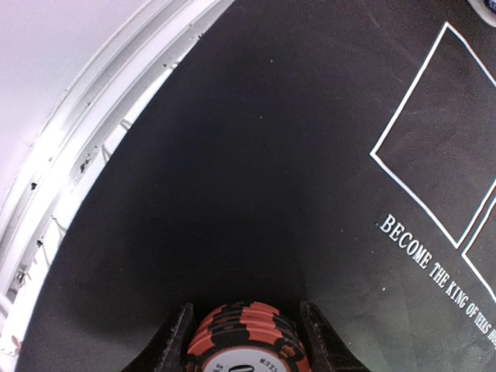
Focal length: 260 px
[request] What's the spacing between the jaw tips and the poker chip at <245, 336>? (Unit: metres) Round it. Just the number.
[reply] 0.02
